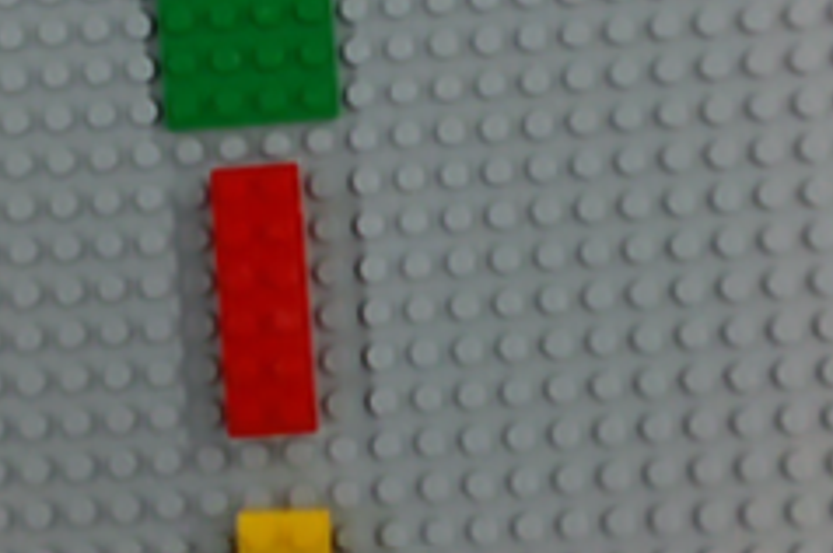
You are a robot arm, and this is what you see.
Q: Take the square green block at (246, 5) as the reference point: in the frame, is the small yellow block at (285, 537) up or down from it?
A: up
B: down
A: B
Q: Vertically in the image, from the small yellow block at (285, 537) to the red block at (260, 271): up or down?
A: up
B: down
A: A
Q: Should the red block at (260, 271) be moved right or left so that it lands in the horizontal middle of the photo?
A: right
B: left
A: A
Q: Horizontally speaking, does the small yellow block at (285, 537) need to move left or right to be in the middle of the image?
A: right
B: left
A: A
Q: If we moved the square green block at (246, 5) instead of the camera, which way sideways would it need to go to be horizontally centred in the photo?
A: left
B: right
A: B
